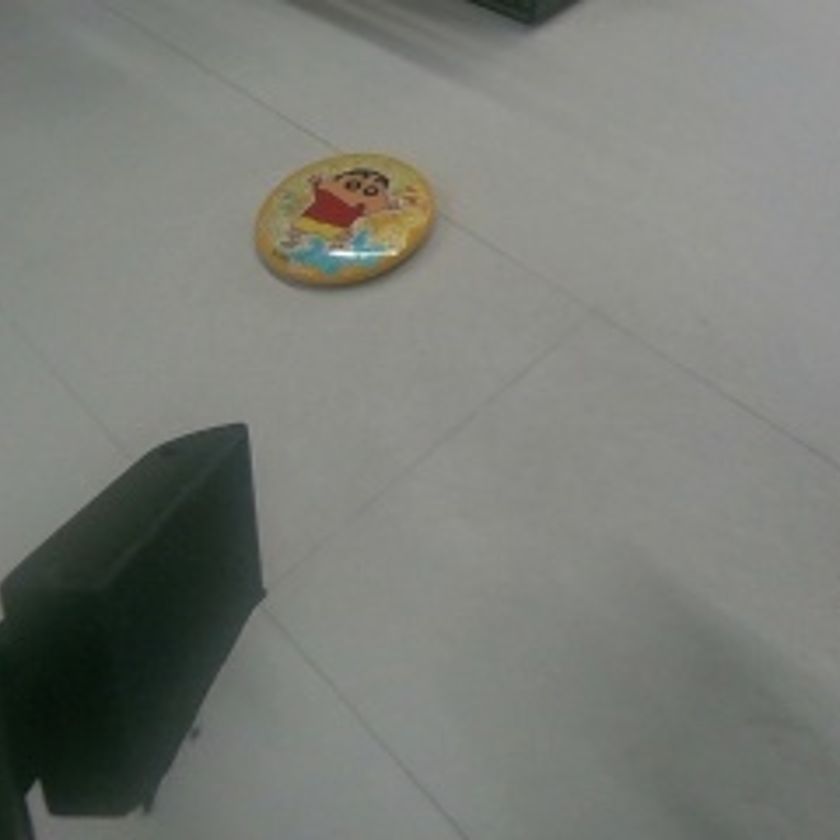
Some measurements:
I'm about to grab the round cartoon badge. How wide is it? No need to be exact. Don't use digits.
four centimetres
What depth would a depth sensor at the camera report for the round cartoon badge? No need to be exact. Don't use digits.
eighteen centimetres
